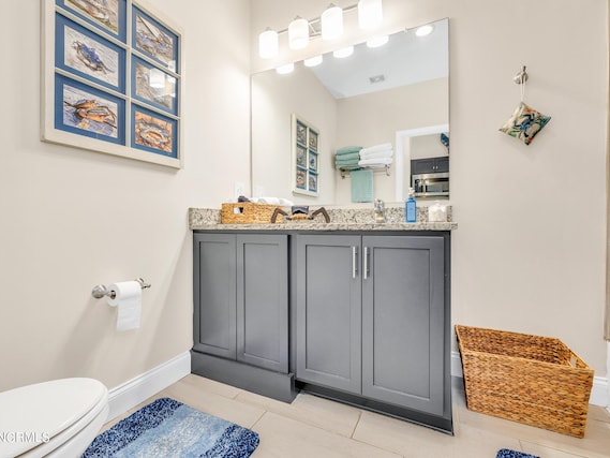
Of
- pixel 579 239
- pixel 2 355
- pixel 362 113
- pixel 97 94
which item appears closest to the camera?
pixel 2 355

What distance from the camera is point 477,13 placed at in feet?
5.44

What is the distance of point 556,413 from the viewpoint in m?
1.29

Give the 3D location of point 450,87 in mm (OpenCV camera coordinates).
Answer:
(827, -805, 1716)

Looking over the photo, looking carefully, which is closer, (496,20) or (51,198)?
(51,198)

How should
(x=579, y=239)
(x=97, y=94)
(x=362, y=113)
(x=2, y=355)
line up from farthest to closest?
1. (x=362, y=113)
2. (x=579, y=239)
3. (x=97, y=94)
4. (x=2, y=355)

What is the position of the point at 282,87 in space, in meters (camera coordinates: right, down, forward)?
(-0.17, -1.05, 2.21)

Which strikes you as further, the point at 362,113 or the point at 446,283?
the point at 362,113

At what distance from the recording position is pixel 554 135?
1533 millimetres

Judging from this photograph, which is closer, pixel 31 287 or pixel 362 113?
pixel 31 287

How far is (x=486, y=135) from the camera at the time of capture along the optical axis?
1655 mm

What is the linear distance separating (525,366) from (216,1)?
8.78 ft

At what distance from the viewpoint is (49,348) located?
3.72 feet

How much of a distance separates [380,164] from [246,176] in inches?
38.6

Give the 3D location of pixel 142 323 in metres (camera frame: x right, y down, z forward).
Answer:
(-0.84, 0.48, 1.50)

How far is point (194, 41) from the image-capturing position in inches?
69.7

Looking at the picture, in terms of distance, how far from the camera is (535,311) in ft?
5.22

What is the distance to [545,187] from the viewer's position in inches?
61.2

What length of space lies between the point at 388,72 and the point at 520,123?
80 cm

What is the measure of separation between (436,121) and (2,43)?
6.42 feet

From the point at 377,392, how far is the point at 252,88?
85.4 inches

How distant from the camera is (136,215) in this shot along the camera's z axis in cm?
145

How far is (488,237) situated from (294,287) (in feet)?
3.62
